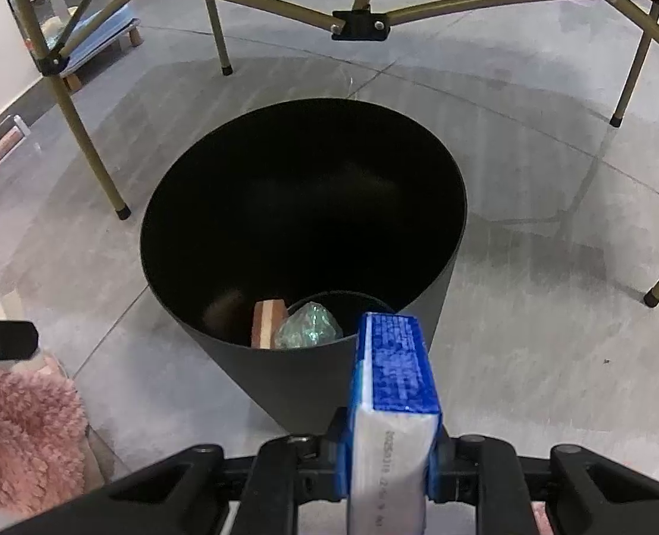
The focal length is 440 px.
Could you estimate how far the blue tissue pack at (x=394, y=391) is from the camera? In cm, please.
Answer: 10.9
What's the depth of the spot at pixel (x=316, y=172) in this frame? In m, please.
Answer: 0.408
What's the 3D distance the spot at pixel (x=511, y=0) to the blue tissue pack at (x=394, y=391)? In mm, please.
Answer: 339
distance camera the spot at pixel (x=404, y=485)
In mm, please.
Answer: 101
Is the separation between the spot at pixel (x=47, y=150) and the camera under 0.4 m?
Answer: nope
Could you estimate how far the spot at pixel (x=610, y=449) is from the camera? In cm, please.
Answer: 41.3
